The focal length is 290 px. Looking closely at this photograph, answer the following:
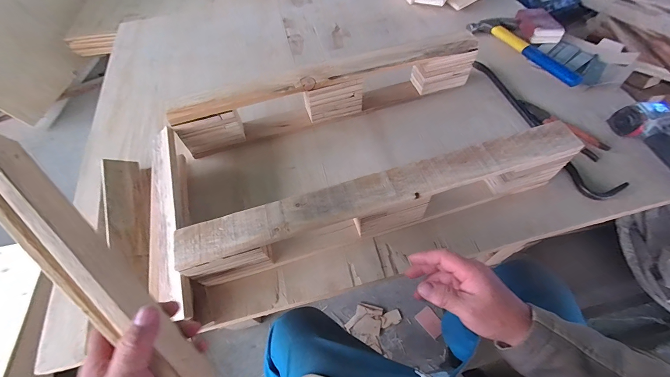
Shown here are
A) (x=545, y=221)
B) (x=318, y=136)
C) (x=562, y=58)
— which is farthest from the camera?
(x=562, y=58)

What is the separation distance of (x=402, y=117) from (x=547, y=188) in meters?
0.327

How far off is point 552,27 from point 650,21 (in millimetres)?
421

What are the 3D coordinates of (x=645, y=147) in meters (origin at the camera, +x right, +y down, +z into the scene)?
(0.623, -0.083, 0.584)

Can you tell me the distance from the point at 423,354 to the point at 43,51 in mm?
2695

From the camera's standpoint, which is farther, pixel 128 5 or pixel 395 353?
pixel 128 5

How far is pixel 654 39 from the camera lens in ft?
2.901

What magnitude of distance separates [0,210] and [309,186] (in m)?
0.411

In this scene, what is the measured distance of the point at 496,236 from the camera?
1.709 feet

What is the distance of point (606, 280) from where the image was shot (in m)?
0.958

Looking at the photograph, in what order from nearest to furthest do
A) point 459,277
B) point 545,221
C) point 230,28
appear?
point 459,277 < point 545,221 < point 230,28

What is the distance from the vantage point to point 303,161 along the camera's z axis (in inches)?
24.59

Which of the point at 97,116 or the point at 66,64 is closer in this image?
the point at 97,116

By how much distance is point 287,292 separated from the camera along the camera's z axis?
1.617 feet

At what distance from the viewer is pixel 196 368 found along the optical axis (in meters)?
0.297

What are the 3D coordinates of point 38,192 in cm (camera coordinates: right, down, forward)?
(-30.3, 0.4, 29.8)

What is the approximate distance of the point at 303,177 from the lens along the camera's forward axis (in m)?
0.602

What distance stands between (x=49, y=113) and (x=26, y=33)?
1.760ft

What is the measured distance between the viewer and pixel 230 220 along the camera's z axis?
0.434 metres

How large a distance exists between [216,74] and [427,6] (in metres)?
0.671

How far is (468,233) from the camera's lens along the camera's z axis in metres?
0.526

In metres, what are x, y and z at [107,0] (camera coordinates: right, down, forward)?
(-1.566, -1.292, 2.007)

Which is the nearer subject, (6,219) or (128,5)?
(6,219)
